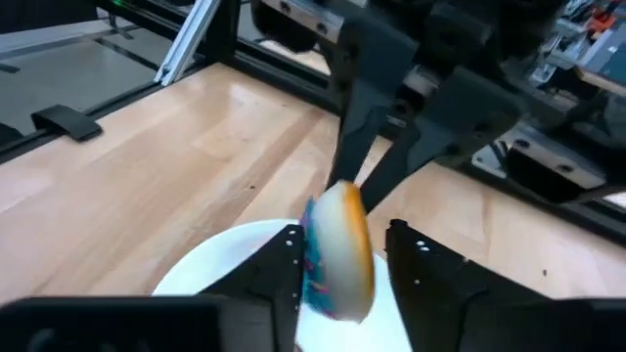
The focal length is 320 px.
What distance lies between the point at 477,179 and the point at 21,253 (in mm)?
469

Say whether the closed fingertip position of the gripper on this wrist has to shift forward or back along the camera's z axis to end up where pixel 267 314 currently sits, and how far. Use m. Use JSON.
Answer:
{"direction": "back", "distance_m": 0.053}

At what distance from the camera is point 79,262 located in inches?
8.41

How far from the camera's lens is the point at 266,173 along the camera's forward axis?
12.85 inches

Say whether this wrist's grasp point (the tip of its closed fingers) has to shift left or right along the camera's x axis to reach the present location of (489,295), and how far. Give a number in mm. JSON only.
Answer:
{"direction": "right", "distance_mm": 22}

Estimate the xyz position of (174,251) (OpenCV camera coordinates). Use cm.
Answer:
(-10.6, 5.6, 23.7)

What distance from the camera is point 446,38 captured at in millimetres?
121

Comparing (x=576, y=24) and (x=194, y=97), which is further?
(x=576, y=24)

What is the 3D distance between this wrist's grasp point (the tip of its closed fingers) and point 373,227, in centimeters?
20.9

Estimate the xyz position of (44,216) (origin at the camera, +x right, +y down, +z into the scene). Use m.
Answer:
(-0.198, 0.029, 0.230)

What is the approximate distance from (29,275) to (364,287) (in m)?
0.23

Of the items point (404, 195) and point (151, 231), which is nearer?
point (151, 231)

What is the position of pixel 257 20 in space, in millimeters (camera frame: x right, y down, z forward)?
(-29, -80, 161)

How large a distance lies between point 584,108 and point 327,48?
0.366 feet

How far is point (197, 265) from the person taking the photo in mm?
219

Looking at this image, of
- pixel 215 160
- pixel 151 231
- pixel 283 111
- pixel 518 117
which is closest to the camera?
pixel 518 117

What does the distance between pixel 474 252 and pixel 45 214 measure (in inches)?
14.88

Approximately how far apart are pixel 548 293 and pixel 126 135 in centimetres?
44.5

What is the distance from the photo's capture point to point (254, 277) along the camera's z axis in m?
0.07

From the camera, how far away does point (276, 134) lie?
14.96 inches

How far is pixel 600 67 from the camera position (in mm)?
1526

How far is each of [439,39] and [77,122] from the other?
326mm

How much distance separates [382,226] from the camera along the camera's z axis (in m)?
0.32

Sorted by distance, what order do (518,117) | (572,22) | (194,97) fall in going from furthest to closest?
1. (572,22)
2. (194,97)
3. (518,117)

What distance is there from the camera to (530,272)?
0.32m

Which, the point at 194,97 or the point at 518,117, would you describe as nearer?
the point at 518,117

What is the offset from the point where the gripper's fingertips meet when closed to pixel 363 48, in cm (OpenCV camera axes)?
(0.7, -6.5, 0.5)
